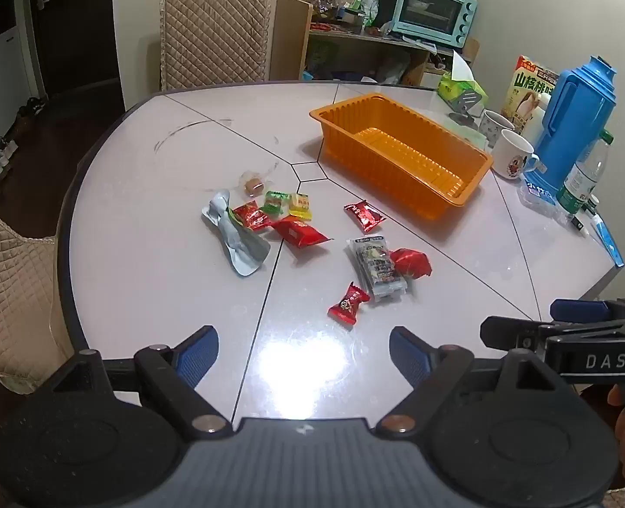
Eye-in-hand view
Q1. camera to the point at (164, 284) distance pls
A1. 333 mm

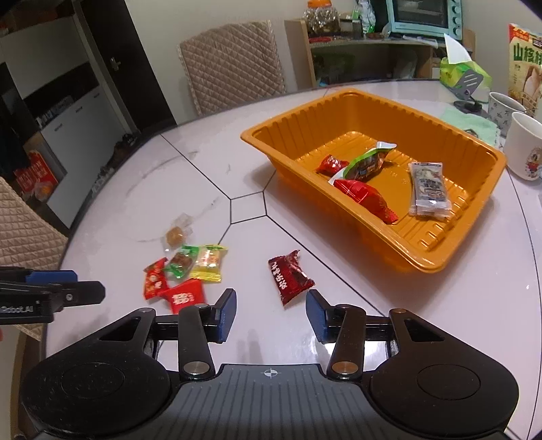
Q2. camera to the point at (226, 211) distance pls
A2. 323 mm

